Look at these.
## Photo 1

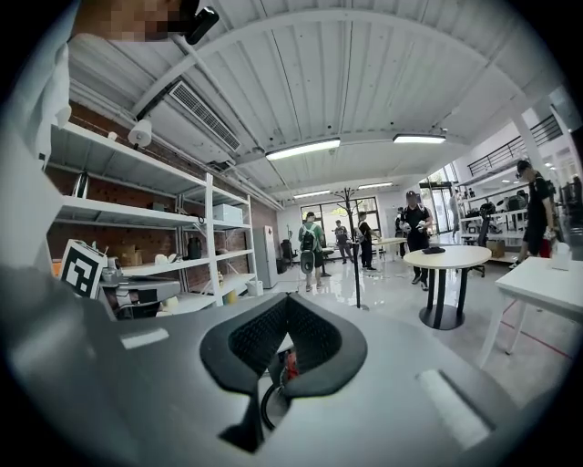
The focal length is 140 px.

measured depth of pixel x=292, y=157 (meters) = 2.81
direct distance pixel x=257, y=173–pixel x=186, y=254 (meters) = 2.56
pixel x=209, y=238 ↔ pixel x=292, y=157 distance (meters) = 2.41
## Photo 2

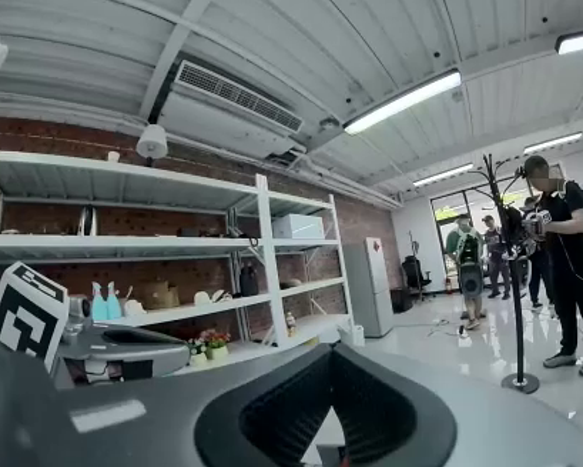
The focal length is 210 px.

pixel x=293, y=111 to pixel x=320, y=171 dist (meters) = 0.89
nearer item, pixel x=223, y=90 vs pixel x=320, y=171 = pixel x=223, y=90
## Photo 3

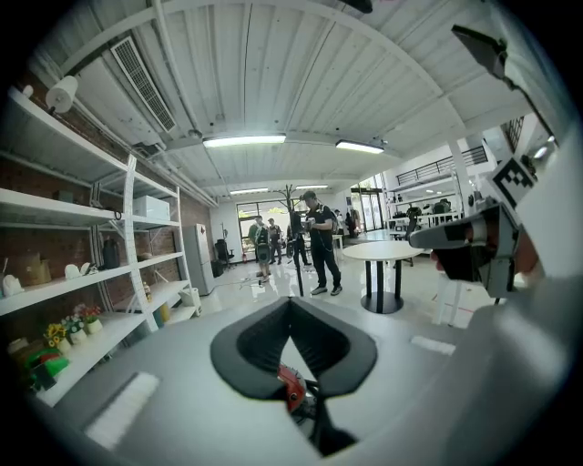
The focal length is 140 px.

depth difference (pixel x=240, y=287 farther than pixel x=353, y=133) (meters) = 0.62
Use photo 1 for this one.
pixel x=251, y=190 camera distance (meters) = 3.35
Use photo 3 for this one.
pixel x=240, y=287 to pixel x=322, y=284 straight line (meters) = 1.80
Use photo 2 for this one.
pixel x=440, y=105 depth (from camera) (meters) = 2.03
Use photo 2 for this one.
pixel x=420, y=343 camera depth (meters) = 2.13
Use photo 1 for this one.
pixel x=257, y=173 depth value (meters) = 3.29
